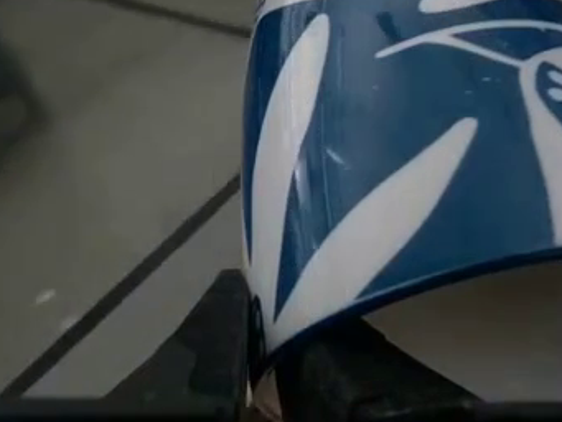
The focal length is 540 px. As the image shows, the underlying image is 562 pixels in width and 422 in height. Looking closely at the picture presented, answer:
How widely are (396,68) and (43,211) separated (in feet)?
7.161

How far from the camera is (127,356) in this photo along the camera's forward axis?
1498mm

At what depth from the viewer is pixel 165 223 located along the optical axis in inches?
71.54

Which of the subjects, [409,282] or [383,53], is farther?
[383,53]

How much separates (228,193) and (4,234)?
37.34 inches

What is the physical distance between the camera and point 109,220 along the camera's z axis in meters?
1.909

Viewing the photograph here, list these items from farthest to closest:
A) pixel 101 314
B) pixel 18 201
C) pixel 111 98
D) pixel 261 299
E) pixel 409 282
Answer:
pixel 111 98 > pixel 18 201 > pixel 101 314 > pixel 261 299 > pixel 409 282

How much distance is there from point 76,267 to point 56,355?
33.4cm

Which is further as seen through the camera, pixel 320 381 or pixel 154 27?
pixel 154 27

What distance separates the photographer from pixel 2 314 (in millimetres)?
1739

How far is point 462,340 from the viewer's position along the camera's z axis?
0.429ft

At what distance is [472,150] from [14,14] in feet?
13.821

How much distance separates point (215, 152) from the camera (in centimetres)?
200.0

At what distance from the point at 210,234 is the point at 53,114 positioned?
4.309 feet

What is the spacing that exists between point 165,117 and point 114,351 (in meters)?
1.089

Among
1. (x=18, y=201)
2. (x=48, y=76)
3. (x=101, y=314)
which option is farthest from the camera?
(x=48, y=76)

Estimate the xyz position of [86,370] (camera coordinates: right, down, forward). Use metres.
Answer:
(-0.570, 0.466, 1.506)

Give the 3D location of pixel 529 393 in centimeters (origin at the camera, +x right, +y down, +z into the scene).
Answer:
(5.7, 4.2, 13.1)

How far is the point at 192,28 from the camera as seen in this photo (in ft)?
8.920

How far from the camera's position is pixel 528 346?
130 millimetres

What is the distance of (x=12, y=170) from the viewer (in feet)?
7.522

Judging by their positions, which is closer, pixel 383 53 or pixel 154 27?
pixel 383 53

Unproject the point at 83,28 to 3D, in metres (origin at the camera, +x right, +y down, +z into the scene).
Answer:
(-1.183, -1.089, 3.057)
